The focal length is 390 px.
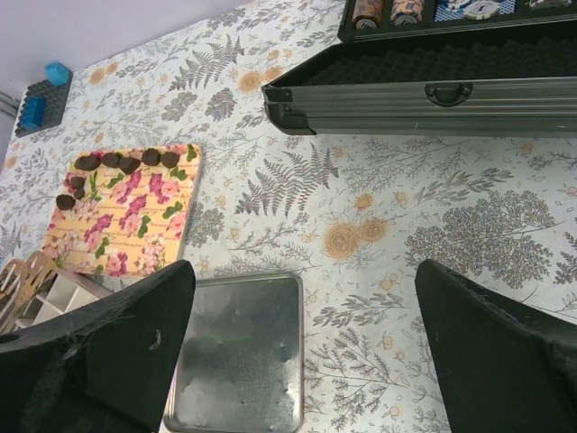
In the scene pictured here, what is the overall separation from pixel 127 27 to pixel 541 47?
2.314ft

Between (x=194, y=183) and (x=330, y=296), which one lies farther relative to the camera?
(x=194, y=183)

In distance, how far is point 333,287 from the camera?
461 mm

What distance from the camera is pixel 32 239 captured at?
0.726 m

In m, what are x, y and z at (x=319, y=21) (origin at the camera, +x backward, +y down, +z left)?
(-0.612, -0.307, -0.049)

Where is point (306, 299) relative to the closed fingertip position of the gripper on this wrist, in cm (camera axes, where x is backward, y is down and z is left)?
(-32.0, 8.0, -1.6)

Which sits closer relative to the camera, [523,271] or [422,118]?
[422,118]

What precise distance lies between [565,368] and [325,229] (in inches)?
16.90

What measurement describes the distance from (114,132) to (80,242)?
0.693 feet

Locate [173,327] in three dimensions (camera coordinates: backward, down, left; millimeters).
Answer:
(-127, 36, 37)

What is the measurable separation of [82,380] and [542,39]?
0.499 m

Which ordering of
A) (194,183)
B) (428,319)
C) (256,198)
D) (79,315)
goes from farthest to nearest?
1. (194,183)
2. (256,198)
3. (428,319)
4. (79,315)

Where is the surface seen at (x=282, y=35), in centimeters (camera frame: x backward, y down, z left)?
(-63.5, -29.4, 0.9)

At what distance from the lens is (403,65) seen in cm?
43.8

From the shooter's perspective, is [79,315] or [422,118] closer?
[79,315]

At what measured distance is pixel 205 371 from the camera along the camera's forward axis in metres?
0.493

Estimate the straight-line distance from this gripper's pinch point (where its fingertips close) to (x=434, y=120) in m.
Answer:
0.213

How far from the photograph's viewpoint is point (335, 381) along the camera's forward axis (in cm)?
42.4

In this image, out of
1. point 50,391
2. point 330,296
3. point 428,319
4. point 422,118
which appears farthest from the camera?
point 330,296

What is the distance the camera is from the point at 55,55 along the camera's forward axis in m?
0.822

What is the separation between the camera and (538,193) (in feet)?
1.311

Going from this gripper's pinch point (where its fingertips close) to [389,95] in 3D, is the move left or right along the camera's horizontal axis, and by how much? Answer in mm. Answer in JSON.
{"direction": "right", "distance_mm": 75}

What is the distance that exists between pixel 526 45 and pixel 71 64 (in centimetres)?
85.2

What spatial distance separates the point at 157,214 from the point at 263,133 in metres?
0.206

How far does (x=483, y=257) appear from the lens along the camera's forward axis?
1.319 ft

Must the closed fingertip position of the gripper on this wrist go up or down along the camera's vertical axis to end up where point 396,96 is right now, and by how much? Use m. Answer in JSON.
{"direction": "up", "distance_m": 0.115}

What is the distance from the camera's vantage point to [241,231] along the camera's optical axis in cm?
54.2
